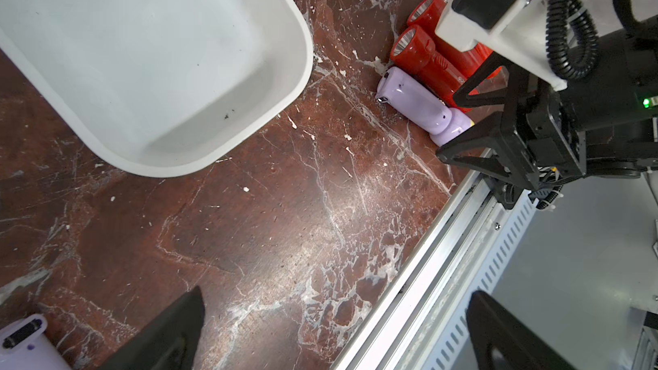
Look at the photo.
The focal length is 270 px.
Question: From the camera's view, to which side is the gripper displaced from the red flashlight seen at (467, 61), right or left?
Answer: left

Question: After a quarter turn to the left, which edge would the white tub seen at (137, 8) be closer to, the bottom or top?
Answer: bottom

